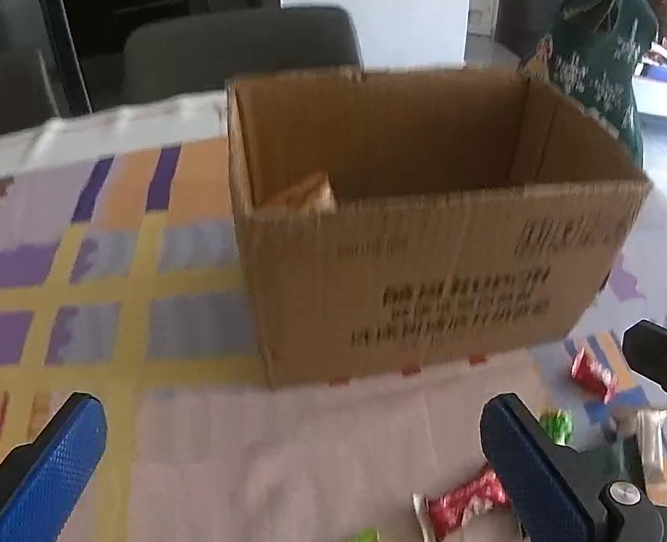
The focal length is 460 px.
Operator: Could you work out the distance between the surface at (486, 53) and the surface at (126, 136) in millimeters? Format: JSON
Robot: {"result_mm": 3113}
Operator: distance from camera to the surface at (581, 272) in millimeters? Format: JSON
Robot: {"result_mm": 253}
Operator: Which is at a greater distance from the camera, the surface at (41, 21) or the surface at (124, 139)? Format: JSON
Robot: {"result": "surface at (41, 21)"}
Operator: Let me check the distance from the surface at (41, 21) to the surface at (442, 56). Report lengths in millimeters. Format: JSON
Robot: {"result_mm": 1391}
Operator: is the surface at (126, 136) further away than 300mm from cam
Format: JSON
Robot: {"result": true}
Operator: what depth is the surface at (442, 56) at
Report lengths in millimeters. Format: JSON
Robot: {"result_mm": 1387}
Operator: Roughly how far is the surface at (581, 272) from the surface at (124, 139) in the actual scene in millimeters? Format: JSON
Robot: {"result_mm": 547}
